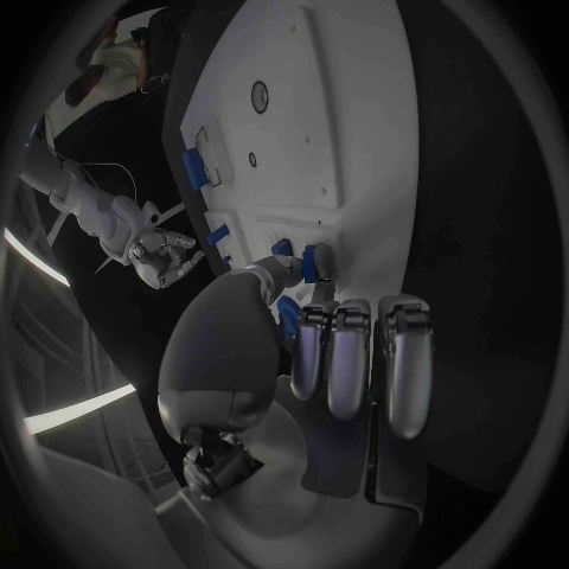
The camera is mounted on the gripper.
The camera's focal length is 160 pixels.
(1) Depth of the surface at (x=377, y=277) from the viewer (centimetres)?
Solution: 12.0
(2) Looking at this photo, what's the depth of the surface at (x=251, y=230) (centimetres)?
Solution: 23.5
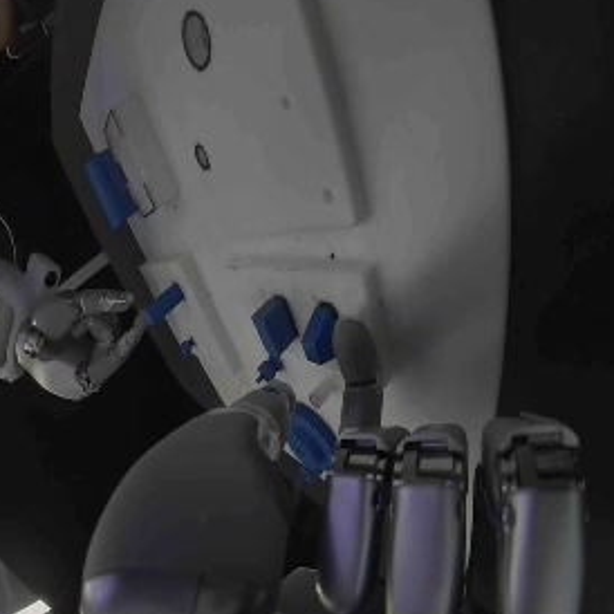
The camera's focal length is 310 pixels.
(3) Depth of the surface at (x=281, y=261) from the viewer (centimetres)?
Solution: 16.5
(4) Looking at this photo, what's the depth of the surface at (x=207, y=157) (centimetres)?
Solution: 15.6
